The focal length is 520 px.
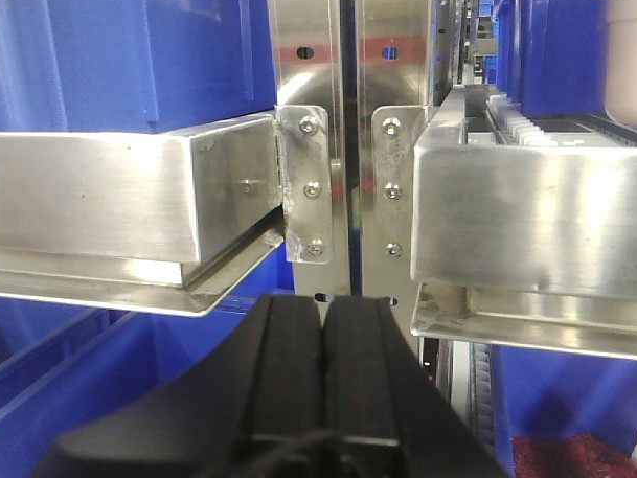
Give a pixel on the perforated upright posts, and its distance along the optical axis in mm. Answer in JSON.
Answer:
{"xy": [315, 82], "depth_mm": 348}

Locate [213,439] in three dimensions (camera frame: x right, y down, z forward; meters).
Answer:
(-0.012, 0.024, 0.062)

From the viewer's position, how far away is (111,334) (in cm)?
85.6

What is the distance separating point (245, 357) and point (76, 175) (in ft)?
0.73

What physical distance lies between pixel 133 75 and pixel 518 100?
48.1 centimetres

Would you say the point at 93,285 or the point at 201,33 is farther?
the point at 201,33

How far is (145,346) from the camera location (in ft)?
3.05

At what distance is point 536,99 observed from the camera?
659mm

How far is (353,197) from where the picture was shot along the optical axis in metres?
0.38

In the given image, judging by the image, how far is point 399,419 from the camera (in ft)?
0.24

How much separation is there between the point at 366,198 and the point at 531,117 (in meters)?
0.39

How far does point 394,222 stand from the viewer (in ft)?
1.25

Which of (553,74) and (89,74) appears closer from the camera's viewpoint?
(89,74)

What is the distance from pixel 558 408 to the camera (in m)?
0.84

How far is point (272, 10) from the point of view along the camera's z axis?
339 mm

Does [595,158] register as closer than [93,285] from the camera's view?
Yes

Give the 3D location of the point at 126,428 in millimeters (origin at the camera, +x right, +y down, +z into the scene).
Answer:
(-23, 22, 62)

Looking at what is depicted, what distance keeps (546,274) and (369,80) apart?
172 mm
